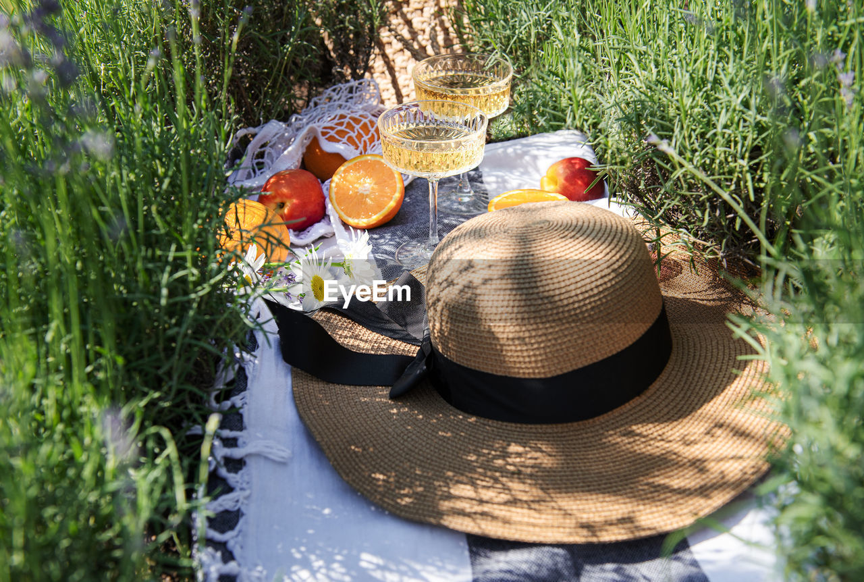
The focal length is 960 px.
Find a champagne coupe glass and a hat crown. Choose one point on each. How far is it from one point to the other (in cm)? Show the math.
Champagne coupe glass: at (431, 154), depth ≈ 86.1 cm
Hat crown: at (540, 289), depth ≈ 65.7 cm
Offset in the image plane ≈ 14.4 cm
Depth offset = 86.1 − 65.7 = 20.4 cm
Total distance = √(offset in the image plane² + depth offset²) = √(14.4² + 20.4²) = 25.0 cm
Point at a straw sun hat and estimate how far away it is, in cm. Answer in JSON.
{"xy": [548, 385], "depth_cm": 66.2}
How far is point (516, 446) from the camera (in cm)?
65.8
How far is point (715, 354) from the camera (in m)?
0.696
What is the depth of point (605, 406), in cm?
66.9
